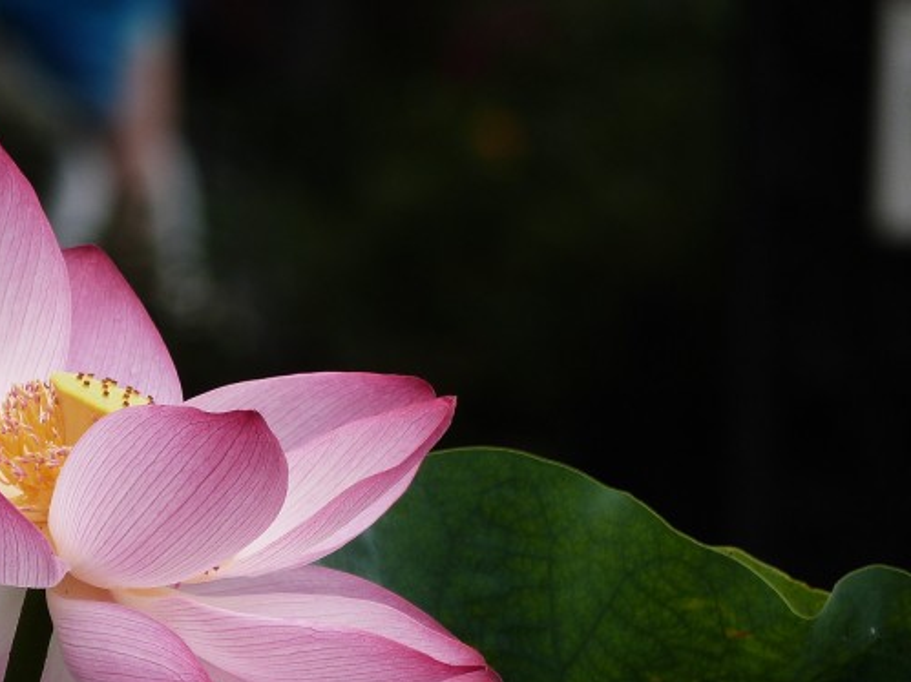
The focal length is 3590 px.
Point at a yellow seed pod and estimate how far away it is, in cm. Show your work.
Position in the image: (90, 400)
Endpoints: (59, 403), (152, 398)
Size in pixels = sqrt((152 - 59)^2 + (403 - 398)^2) = 93 px
Actual size: about 2.2 cm
Depth = focal length * actual size / size in pixels = 3590 * 2.2 / 93 = 84.9 cm
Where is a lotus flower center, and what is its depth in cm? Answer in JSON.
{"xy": [42, 433], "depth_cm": 87.2}
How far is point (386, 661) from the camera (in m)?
0.778
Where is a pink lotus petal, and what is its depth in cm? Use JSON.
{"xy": [325, 644], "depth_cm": 77.8}
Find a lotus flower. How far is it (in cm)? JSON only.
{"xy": [101, 527], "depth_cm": 78.8}
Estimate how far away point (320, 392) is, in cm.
85.5
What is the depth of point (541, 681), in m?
0.919
